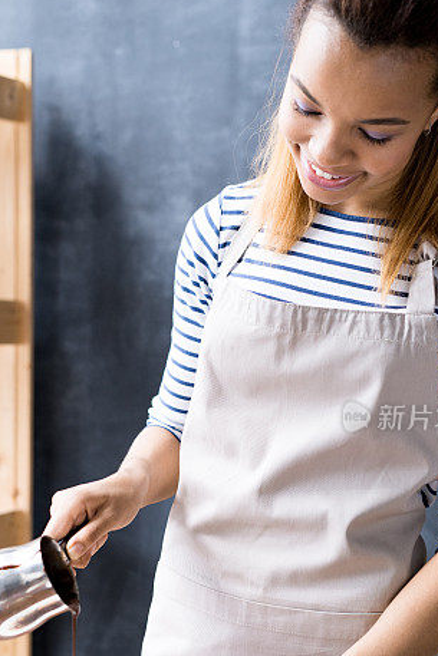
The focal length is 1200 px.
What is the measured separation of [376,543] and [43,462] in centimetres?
146

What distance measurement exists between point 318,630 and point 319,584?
0.06 metres

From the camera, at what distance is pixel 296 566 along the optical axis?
161 centimetres

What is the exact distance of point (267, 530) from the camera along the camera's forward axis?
164cm

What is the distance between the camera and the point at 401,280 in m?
1.69

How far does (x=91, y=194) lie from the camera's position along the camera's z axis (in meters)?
2.92

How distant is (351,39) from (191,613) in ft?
2.66

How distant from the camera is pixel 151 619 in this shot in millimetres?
1785

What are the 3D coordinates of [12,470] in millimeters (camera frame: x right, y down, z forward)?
(-498, 342, 2857)

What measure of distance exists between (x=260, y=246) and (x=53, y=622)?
1.50 meters

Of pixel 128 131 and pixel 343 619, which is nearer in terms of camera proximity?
pixel 343 619

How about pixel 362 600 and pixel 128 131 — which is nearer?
pixel 362 600

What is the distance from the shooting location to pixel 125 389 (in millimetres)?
2890

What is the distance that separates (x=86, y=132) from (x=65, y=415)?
689mm

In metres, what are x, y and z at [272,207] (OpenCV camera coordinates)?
(0.08, -0.18, 1.78)

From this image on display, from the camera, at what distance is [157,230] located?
2879mm

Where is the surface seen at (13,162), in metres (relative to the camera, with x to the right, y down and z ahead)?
(-0.49, -0.39, 2.87)

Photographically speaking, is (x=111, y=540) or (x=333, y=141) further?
(x=111, y=540)

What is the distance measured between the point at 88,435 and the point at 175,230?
0.54 metres

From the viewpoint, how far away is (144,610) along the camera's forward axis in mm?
2858

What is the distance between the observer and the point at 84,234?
292 cm
